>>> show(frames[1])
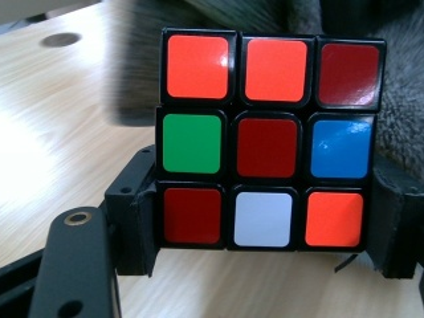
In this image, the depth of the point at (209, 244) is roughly 0.085 m.
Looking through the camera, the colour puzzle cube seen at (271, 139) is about 0.080 m away.
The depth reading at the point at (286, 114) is 0.078 m.
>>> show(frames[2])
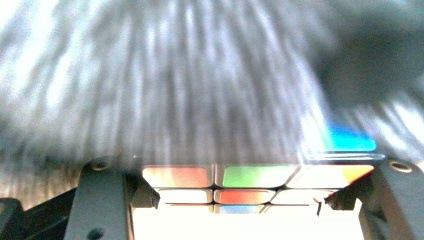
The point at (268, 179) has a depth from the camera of 0.077 m.
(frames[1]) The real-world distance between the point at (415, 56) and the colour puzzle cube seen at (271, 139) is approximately 0.090 m.
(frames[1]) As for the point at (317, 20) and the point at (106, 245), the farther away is the point at (317, 20).
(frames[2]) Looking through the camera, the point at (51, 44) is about 0.062 m away.
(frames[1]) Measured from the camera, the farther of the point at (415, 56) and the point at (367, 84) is the point at (415, 56).
